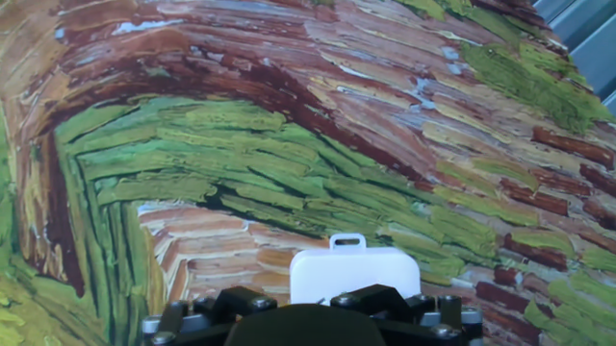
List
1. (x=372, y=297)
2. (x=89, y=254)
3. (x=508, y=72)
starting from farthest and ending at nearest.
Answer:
(x=508, y=72) > (x=89, y=254) > (x=372, y=297)

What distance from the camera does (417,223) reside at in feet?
0.907

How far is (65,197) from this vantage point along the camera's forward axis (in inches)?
10.42

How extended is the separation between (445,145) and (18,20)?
0.908 feet

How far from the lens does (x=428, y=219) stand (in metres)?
0.277

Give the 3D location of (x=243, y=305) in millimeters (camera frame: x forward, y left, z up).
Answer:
(137, 21, -43)

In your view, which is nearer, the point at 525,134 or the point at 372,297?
the point at 372,297

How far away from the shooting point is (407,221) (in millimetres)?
276

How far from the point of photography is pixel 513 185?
0.282m

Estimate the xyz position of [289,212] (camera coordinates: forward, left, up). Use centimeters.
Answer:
(27.0, 1.3, -2.7)

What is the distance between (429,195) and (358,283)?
0.249 feet

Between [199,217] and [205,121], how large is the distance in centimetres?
6.0

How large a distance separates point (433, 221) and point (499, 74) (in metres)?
0.105

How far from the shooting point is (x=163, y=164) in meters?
0.269

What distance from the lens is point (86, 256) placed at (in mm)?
264

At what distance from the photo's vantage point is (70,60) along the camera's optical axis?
0.268 metres

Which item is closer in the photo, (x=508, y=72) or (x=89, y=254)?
(x=89, y=254)

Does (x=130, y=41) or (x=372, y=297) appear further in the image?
(x=130, y=41)

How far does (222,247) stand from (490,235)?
0.556 feet

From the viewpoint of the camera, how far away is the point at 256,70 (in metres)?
0.275

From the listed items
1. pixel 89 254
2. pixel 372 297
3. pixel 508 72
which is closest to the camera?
pixel 372 297

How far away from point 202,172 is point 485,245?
0.185 metres

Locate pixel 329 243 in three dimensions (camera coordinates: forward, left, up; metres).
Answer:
(0.270, -0.012, -0.046)
